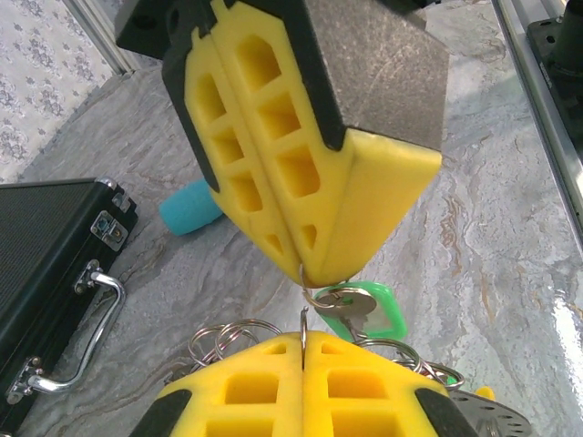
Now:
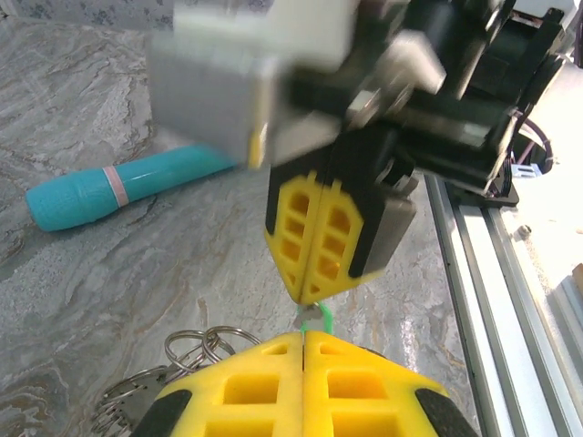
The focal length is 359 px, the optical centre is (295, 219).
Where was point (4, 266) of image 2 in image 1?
[154, 267]
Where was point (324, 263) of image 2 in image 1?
moved
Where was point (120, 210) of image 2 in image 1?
hidden
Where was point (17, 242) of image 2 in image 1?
[160, 247]
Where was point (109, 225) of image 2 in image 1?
[224, 223]
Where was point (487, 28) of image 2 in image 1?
moved
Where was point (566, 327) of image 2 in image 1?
out of view
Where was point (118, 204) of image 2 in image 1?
hidden
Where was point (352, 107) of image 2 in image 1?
moved
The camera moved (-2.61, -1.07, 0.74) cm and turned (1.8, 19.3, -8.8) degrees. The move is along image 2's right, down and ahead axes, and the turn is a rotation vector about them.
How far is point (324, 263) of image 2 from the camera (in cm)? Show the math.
Same point in image 1: it moved, so can't triangulate
Depth ≈ 15.4 cm
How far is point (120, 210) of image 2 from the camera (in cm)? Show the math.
Same point in image 1: hidden, so can't triangulate
Depth ≈ 32.9 cm
